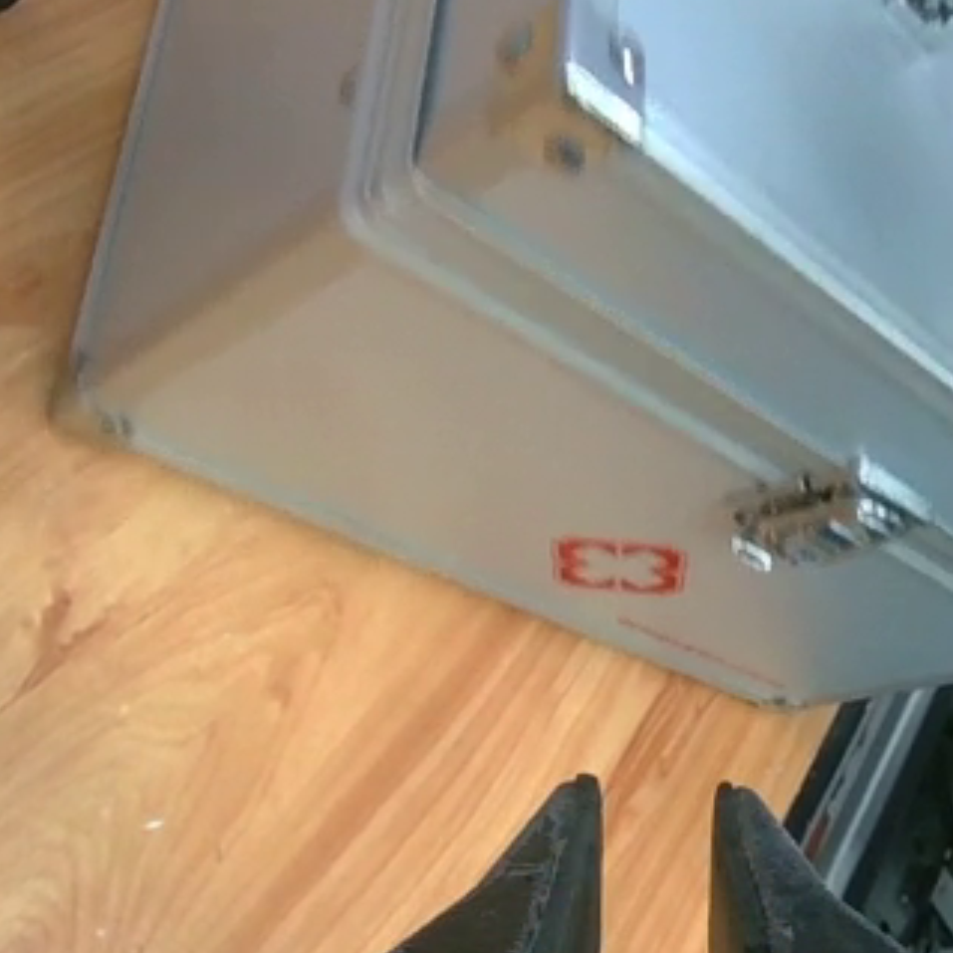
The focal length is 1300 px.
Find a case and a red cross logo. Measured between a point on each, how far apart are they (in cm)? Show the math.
Case: pixel (610, 288), depth ~ 21.3 cm
Red cross logo: pixel (637, 569), depth ~ 33.2 cm
Gap in the image plane ~ 3.8 cm
Depth gap = 33.2 - 21.3 = 11.9 cm
Distance = sqrt(gap in the image plane**2 + depth gap**2) = sqrt(3.8**2 + 11.9**2) = 12.5 cm
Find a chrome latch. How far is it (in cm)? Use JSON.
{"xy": [814, 518], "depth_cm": 27.7}
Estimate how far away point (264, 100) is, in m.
0.24
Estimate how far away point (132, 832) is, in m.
0.27
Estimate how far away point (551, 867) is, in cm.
11.1
